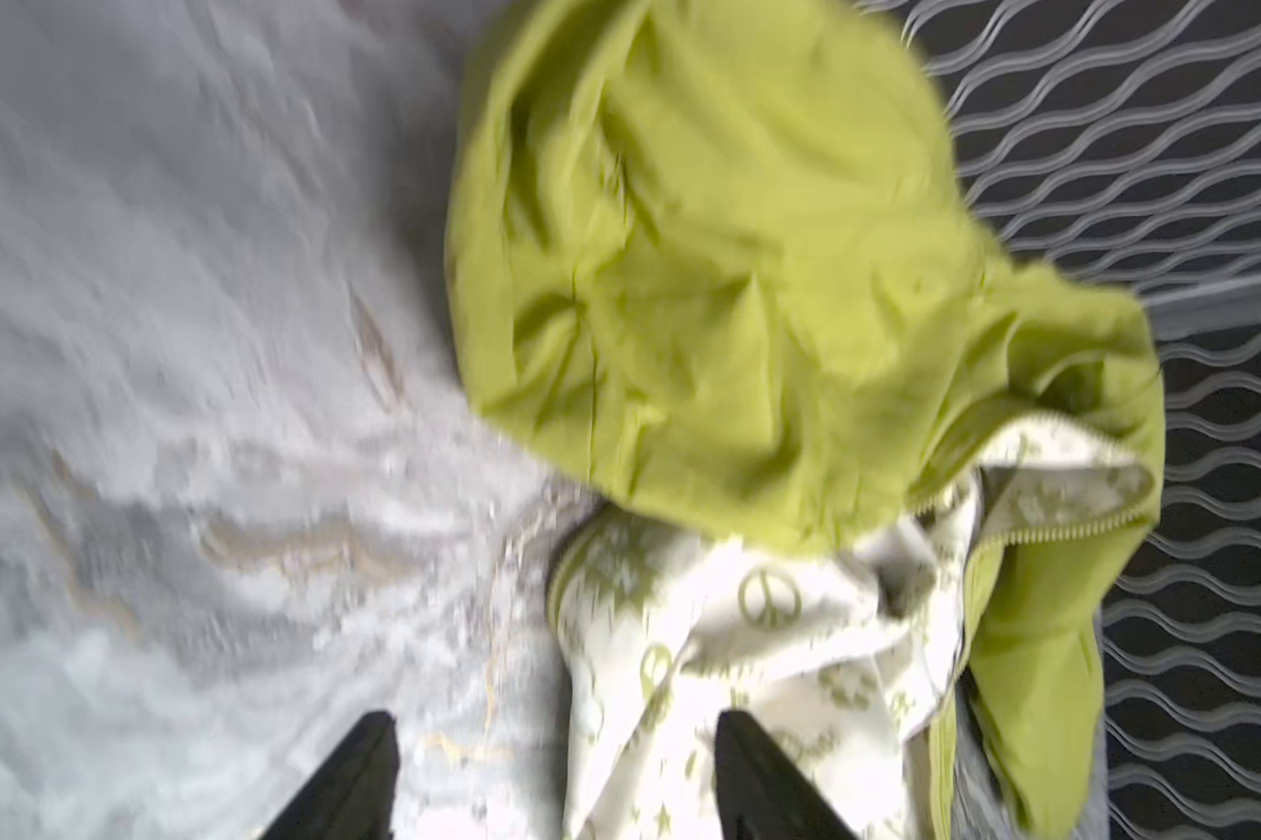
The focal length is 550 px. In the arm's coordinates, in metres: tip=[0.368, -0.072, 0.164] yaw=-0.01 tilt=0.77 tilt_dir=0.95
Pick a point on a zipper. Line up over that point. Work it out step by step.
Zipper: at (1060, 531)
Where the gripper would land: (372, 610)
Offset right in the picture: about 0.392 m
Offset up in the picture: about 0.027 m
Picture right, in the arm's axes = (cos(yaw), sin(yaw)) = (cos(-0.01), sin(-0.01)) = (1.000, -0.010)
Picture up, in the arm's axes = (-sin(yaw), cos(yaw)) = (0.010, 1.000)
Move = offset right * picture right + offset up * picture up = 0.392 * (1.000, -0.010) + 0.027 * (0.010, 1.000) = (0.392, 0.023) m
Target = tip + move = (0.368, -0.072) + (0.392, 0.023) = (0.760, -0.049) m
Length of the move = sqrt(0.392^2 + 0.023^2) = 0.393 m
Lined up before the move (within 0.02 m)? 0.393 >= 0.02, so no
